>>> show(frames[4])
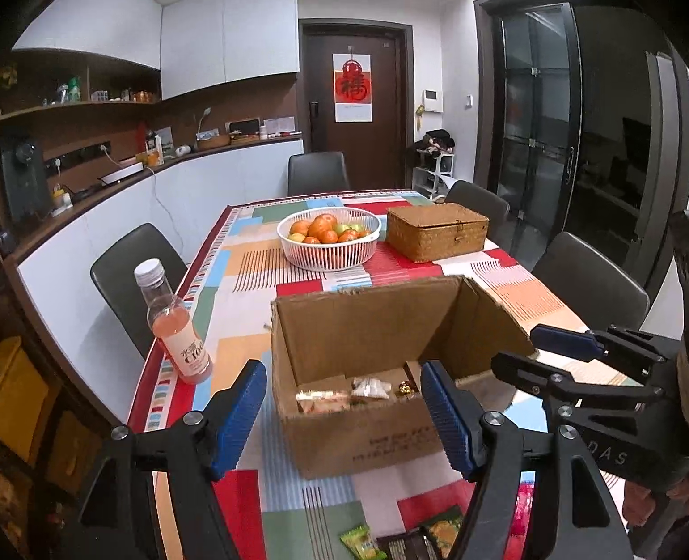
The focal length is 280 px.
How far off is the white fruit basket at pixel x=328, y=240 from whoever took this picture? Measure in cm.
60.3 centimeters.
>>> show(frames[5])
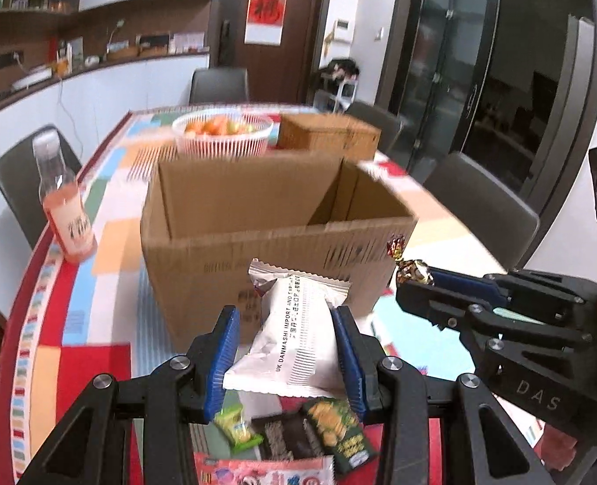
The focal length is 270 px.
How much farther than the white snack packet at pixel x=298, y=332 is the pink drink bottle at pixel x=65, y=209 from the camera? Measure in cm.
15.8 centimeters.
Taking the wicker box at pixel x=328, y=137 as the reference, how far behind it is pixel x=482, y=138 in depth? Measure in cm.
197.1 centimeters.
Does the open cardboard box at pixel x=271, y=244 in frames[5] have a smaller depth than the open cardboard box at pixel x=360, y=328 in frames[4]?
Yes.
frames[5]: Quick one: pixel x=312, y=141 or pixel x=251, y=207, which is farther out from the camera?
Pixel x=312, y=141.
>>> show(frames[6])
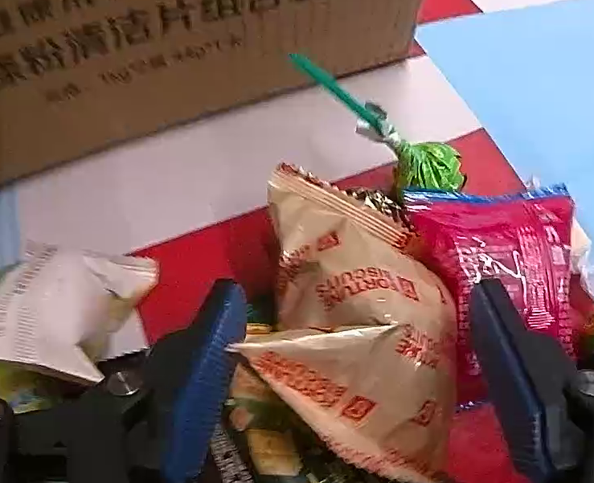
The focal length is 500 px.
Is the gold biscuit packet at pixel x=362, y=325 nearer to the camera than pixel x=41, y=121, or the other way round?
The gold biscuit packet at pixel x=362, y=325.
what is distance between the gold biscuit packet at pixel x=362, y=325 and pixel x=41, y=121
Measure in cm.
13.0 centimeters.
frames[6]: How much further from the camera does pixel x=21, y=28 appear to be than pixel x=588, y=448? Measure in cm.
5.9 centimeters.
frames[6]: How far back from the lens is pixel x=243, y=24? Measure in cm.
15.4 centimeters.
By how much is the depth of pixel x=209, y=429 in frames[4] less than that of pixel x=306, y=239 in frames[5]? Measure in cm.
12.5 centimeters.
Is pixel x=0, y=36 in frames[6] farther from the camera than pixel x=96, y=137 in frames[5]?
No.
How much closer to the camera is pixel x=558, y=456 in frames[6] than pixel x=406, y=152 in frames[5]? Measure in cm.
177.2 centimeters.
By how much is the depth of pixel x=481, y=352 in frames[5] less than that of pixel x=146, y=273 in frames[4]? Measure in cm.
18.1 centimeters.
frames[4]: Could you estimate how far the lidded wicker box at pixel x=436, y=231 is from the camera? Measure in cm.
61.1 centimeters.
